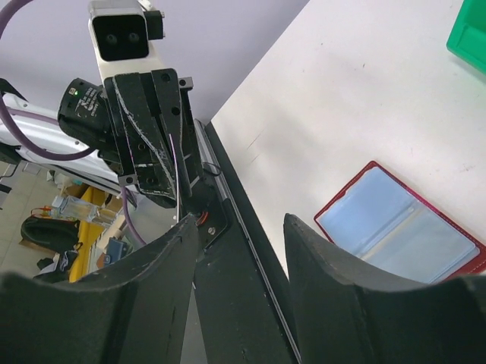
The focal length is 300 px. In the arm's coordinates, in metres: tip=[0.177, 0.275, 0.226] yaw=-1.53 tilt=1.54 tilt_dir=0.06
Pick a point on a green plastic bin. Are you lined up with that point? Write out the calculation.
Green plastic bin: pixel (466, 42)
Spot straight below the gripper: (406, 304)
Gap right in the image ≈ 0.148 m
Gap up in the image ≈ 0.217 m
Image right, in the arm's axes = (cos(yaw), sin(yaw)) = (cos(-1.53), sin(-1.53)) = (0.041, -0.999)
Image up, in the arm's axes = (-sin(yaw), cos(yaw)) = (0.999, 0.041)
Move = gap right · image right + gap up · image up = 0.148 · (0.041, -0.999) + 0.217 · (0.999, 0.041) = (0.223, -0.139) m
New position = tip + move = (0.177, 0.275) + (0.223, -0.139) = (0.400, 0.136) m
Length of the move = √(0.223² + (-0.139)²) = 0.263 m
Lined up (within 0.02 m)? 0.263 ≥ 0.02, so no
